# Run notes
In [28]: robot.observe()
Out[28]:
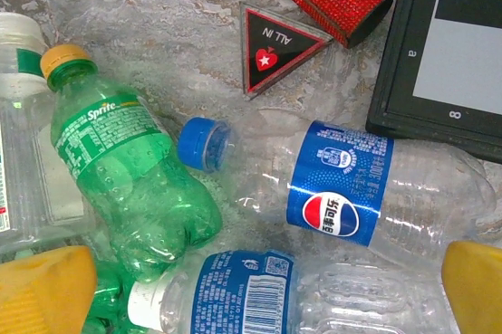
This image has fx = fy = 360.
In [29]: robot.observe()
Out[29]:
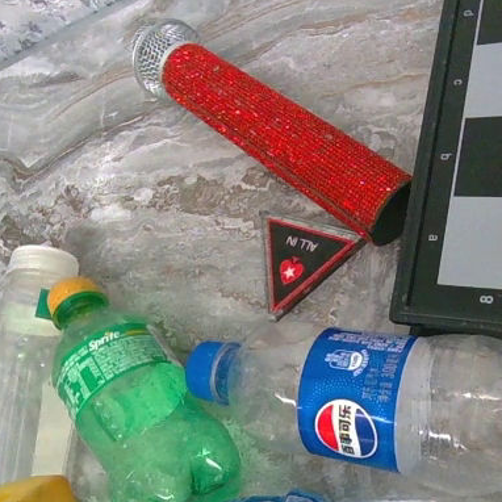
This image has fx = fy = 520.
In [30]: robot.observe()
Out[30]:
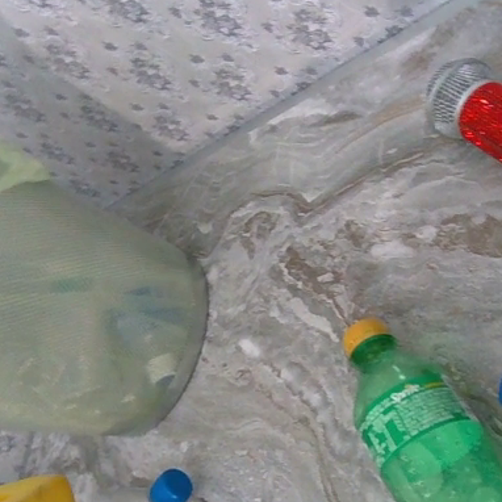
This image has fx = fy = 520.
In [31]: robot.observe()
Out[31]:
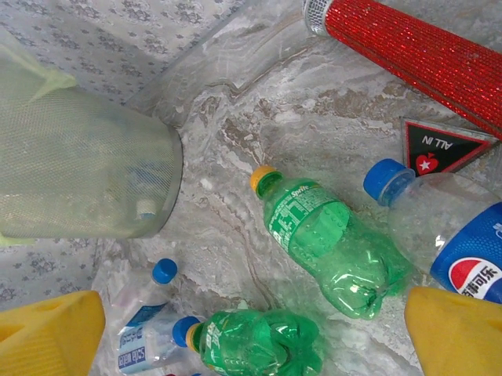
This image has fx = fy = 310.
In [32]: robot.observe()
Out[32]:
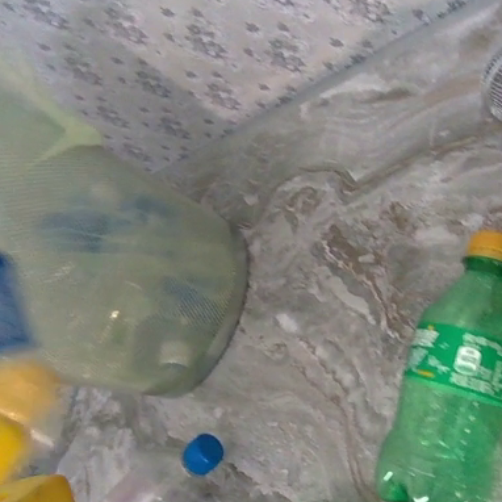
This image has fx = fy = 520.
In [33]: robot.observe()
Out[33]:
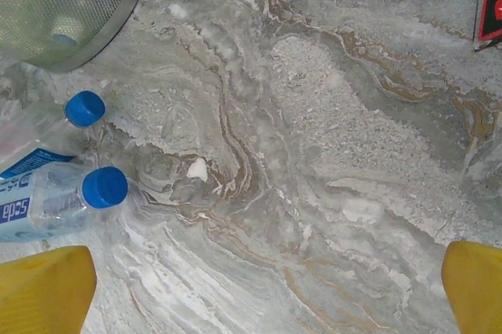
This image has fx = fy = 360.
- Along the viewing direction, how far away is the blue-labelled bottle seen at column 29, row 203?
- 28.1 cm
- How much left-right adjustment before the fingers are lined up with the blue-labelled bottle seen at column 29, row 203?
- 19.0 cm to the left
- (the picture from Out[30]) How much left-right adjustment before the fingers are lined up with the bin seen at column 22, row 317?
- 22.4 cm to the left
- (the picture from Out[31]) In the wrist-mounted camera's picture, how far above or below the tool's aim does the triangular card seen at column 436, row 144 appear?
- 0.7 cm up
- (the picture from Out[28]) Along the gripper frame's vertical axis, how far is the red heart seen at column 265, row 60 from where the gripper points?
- 1.4 cm up
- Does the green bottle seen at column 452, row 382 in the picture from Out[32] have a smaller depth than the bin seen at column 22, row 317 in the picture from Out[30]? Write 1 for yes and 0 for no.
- 1
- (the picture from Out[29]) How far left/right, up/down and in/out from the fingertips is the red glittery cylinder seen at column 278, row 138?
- 2.5 cm to the left, 3.5 cm up, 21.7 cm forward
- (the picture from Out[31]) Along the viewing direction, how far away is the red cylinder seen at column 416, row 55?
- 21.0 cm
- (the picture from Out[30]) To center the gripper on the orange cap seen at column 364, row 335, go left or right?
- right
